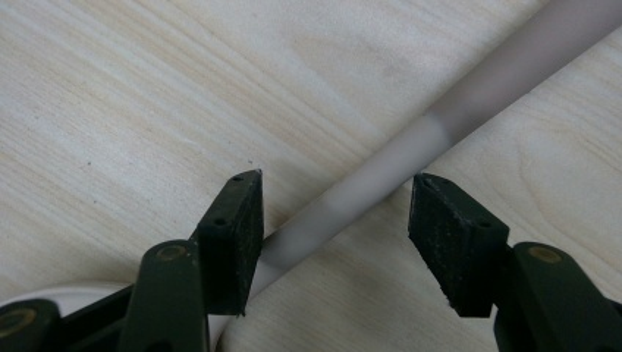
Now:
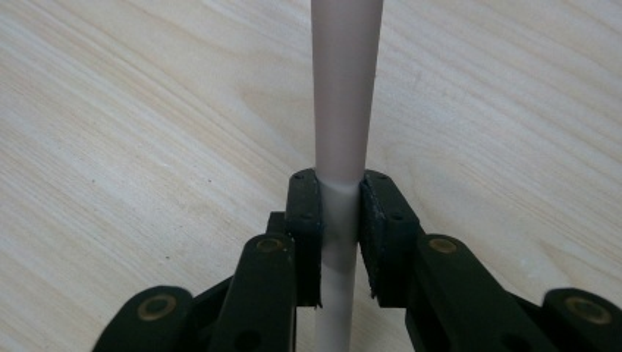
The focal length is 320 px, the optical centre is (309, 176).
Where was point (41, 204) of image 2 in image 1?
[19, 195]
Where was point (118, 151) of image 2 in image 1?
[120, 122]
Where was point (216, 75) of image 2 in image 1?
[255, 14]
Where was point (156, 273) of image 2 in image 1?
hidden
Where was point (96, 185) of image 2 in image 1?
[93, 169]
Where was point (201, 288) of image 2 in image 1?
hidden
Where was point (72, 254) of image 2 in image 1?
[68, 260]
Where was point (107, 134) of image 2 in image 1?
[104, 98]
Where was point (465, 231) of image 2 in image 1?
[586, 224]
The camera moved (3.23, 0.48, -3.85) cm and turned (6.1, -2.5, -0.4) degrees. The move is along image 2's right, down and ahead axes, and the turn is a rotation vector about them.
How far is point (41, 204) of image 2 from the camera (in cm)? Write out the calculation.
Match in image 1: (19, 195)
Lens distortion: small
With the camera's turn undone = (19, 195) rotated by (-6.1, 2.5, 0.4) degrees = (40, 226)
Shift in y = 226 − 204 = 22 px
Pixels from centre = 226 − 176 = 50 px
Depth = (focal length × move down − pixels from centre × move ahead) ÷ shift = (320 × 0.48 − 50 × (-3.85)) ÷ 22 = (153.6 − (-192.5)) ÷ 22 = 346.1 ÷ 22 = 15.7 cm
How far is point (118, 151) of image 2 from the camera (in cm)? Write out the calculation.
Match in image 1: (120, 122)
Lens distortion: small
With the camera's turn undone = (120, 122) rotated by (-6.1, 2.5, 0.4) degrees = (141, 156)
Shift in x = 141 − 118 = 23 px
Pixels from centre = 141 − 309 = -168 px
Depth = (focal length × move right − pixels from centre × move ahead) ÷ shift = (320 × 3.23 − (-168) × (-3.85)) ÷ 23 = (1033.6 − 646.8) ÷ 23 = 386.8 ÷ 23 = 16.8 cm
